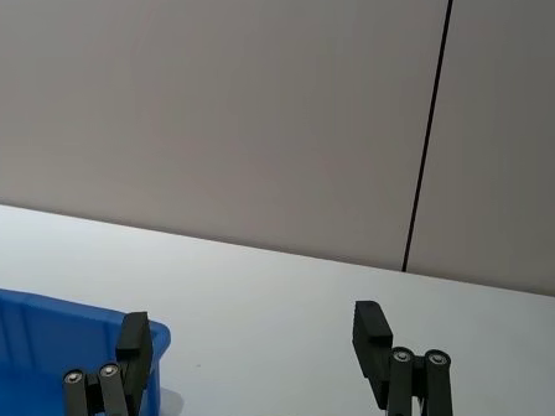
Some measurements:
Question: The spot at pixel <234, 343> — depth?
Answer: 45.8 cm.

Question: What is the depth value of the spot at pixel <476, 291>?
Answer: 55.9 cm.

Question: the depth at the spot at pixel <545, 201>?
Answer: 52.3 cm.

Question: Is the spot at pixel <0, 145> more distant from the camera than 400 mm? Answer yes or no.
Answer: Yes.

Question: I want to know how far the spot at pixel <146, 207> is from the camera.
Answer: 64.8 cm.

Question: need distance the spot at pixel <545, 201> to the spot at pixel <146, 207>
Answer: 46.9 cm.

